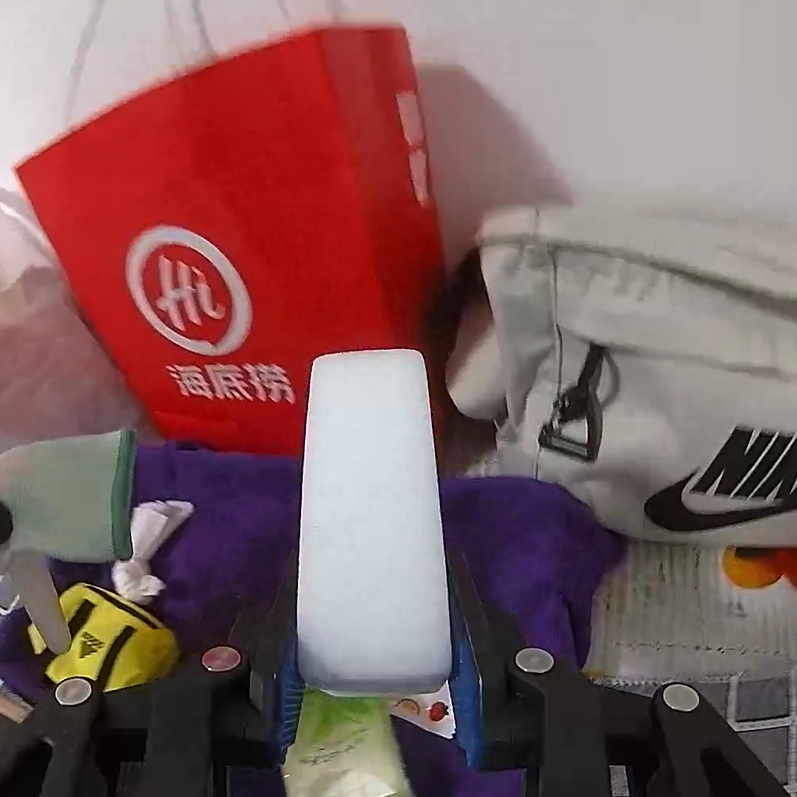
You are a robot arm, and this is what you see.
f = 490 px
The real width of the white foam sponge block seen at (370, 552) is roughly 30 millimetres.
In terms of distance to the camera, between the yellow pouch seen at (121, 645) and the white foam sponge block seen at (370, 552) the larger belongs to the yellow pouch.
